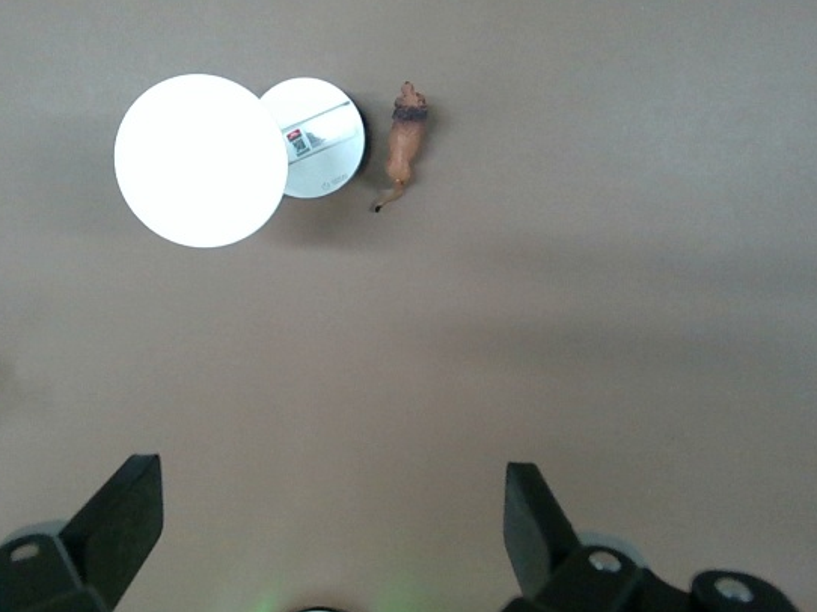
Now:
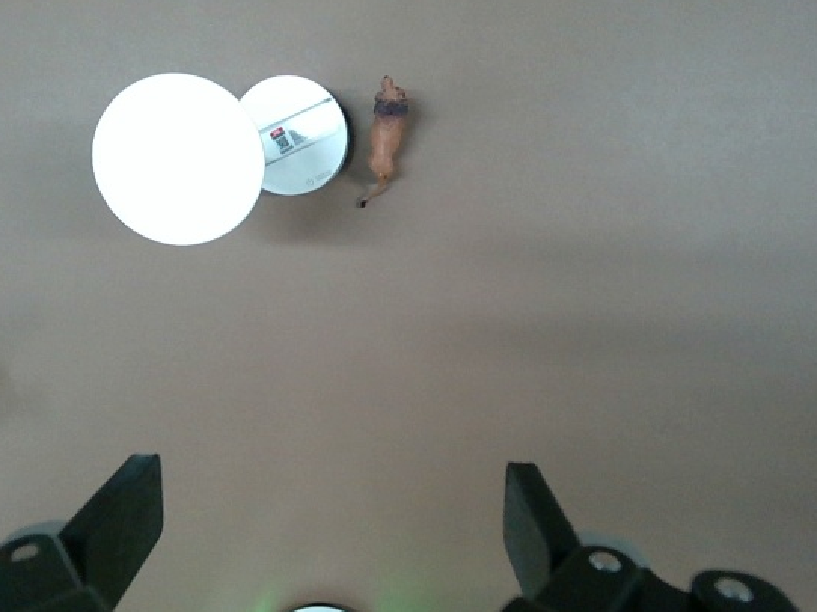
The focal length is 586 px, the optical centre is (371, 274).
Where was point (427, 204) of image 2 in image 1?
[442, 210]
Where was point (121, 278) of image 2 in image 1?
[131, 276]
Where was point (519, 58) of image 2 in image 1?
[538, 67]
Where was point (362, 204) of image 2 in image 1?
[377, 208]
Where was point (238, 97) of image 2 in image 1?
[259, 98]
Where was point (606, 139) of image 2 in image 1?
[623, 151]
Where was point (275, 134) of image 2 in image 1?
[291, 136]
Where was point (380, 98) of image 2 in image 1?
[400, 104]
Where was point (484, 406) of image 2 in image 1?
[492, 414]
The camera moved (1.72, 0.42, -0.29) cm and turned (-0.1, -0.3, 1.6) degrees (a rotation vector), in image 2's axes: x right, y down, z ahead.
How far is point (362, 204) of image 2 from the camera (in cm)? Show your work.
In image 1: (377, 208)
Lens distortion: small
Without the rotation = (377, 208) rotated by (0.1, 0.3, -1.6) degrees = (378, 207)
Parallax in x = 378 - 362 = 16 px
Pixels from centre = 378 - 371 = 7 px
Depth = (focal length * move right - pixels from centre * move ahead) / parallax = (586 * 1.72 - 7 * (-0.29)) / 16 = (1007.92 - (-2.03)) / 16 = 1009.95 / 16 = 63.1 cm
